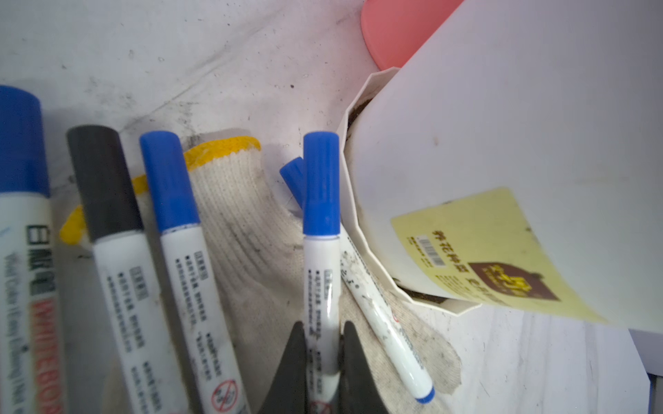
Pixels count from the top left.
Does the distance from the fingertips to the black cap at (111, 212), in a straight line, come to more than 4 centimeters? (Y/N)

Y

Is the straight-line separation between the blue pen cap at (176, 212) and the gripper's fingertips more than 4 centimeters? (Y/N)

Y

